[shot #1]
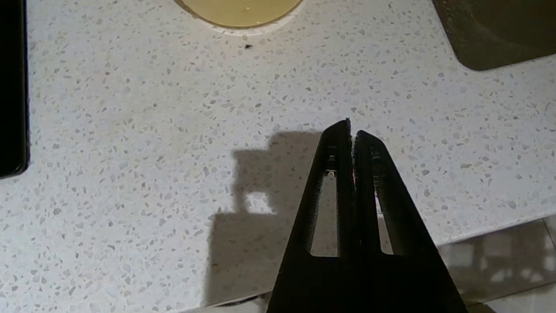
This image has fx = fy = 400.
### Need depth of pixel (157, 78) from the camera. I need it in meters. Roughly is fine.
roughly 0.28 metres

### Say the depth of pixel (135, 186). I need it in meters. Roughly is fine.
roughly 0.26 metres

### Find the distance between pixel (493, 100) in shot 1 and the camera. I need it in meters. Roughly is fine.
roughly 0.25 metres

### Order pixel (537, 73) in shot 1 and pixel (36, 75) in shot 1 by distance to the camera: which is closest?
pixel (537, 73) in shot 1

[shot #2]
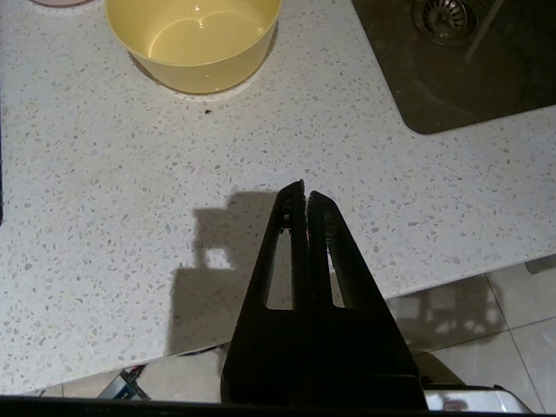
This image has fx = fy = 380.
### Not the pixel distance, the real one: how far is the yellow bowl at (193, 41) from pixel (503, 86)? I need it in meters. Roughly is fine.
roughly 0.24 metres

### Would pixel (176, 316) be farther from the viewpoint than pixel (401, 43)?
no

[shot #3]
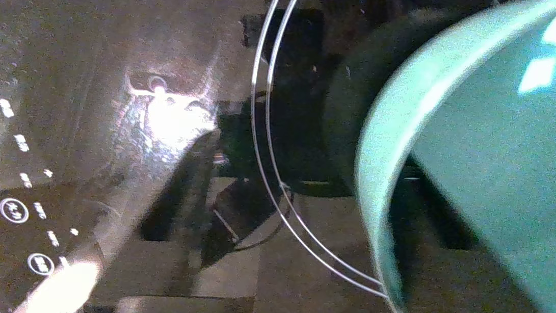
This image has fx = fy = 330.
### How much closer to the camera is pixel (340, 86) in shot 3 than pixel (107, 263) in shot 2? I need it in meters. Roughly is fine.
0.12 metres

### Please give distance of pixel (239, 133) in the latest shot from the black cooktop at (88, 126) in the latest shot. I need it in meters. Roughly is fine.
roughly 0.06 metres

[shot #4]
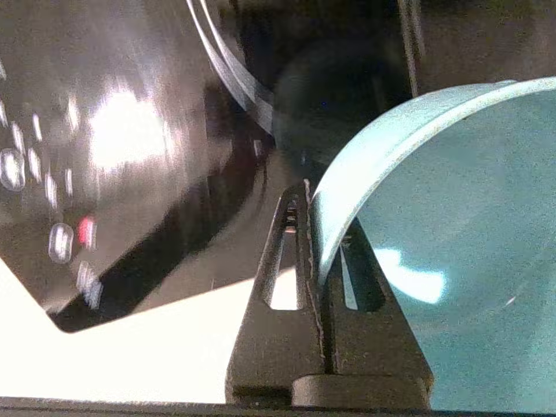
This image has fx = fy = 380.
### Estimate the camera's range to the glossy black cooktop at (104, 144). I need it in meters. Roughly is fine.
roughly 0.19 metres

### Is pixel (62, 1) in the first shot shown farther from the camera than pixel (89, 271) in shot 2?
yes

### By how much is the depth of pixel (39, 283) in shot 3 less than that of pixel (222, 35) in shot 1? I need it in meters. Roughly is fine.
0.12 metres

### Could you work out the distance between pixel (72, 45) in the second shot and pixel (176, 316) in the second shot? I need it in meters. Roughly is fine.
roughly 0.23 metres

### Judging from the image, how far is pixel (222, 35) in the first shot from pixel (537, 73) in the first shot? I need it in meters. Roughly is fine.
roughly 0.22 metres

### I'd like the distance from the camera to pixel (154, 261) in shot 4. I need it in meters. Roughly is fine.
roughly 0.23 metres

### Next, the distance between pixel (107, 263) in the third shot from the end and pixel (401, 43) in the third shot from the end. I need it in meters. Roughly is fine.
roughly 0.27 metres

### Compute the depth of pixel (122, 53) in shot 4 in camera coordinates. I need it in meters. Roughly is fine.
roughly 0.18 metres

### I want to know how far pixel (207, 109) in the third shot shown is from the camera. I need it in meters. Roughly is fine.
roughly 0.13 metres

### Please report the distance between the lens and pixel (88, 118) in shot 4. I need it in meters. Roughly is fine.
roughly 0.19 metres

